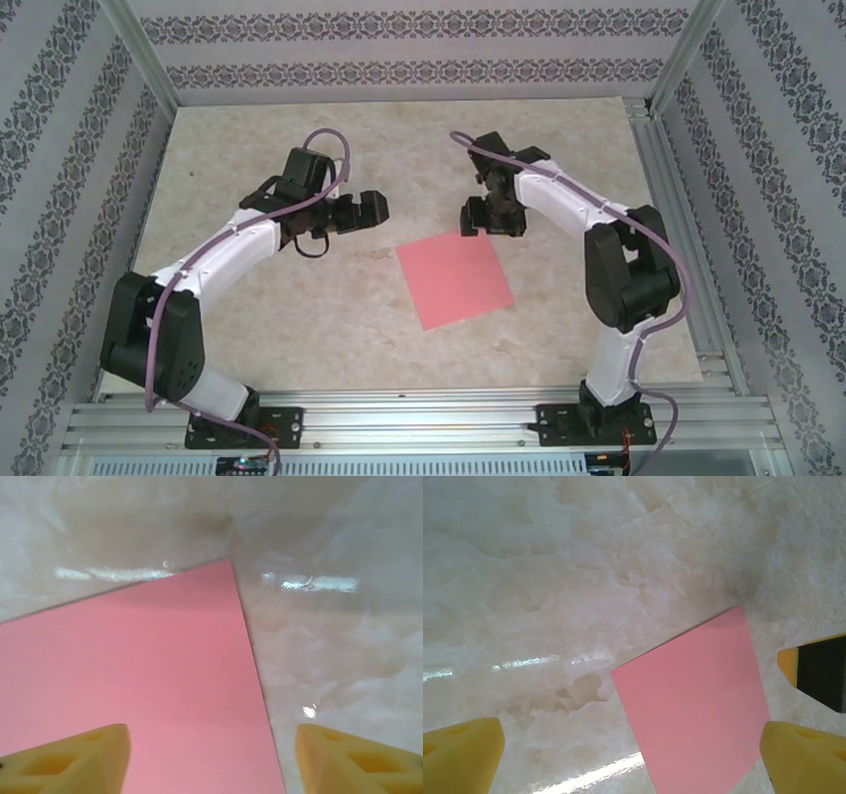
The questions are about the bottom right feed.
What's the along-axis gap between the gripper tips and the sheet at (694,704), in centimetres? 15.0
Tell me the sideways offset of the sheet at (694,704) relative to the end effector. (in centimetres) right 6.7
